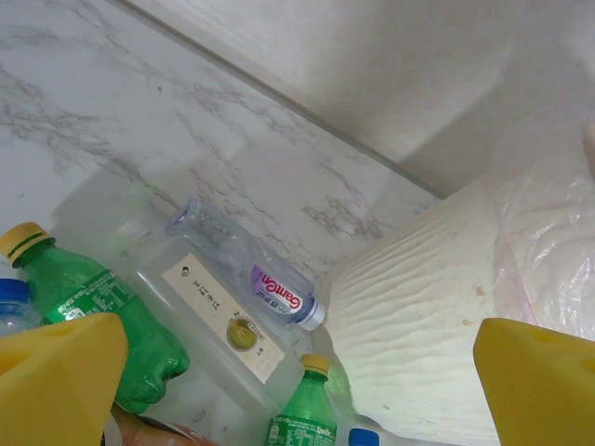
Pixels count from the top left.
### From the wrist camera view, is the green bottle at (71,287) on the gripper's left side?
Yep

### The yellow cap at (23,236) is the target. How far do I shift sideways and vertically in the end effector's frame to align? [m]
Left 0.200 metres, down 0.064 metres

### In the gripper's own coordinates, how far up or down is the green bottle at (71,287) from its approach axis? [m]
Down 0.089 metres

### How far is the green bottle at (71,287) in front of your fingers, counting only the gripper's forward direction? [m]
0.122 metres

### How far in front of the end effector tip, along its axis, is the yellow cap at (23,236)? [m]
0.148 metres

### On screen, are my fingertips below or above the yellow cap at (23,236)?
Below

